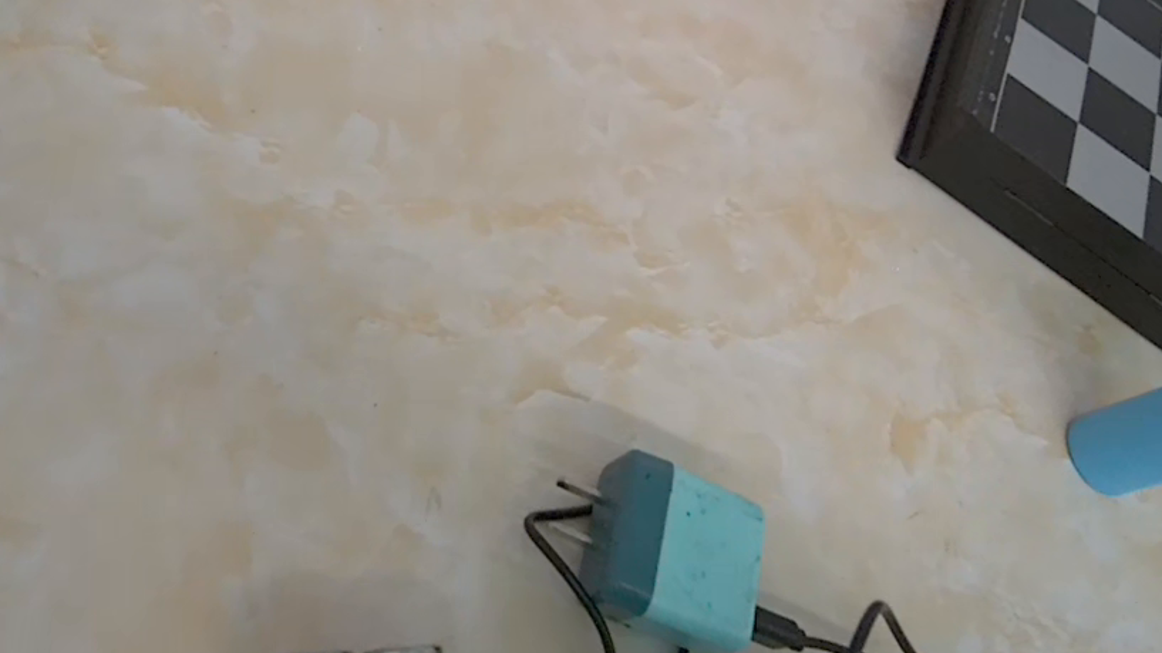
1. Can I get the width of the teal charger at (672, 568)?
About 4.9 centimeters.
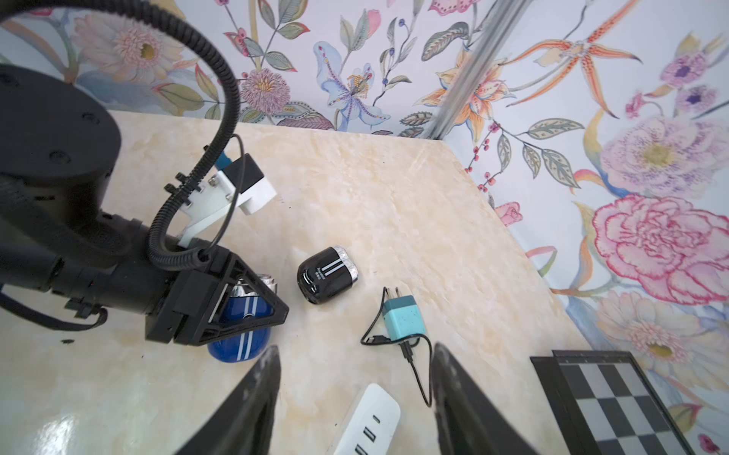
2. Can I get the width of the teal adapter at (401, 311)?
About 4.5 centimeters.
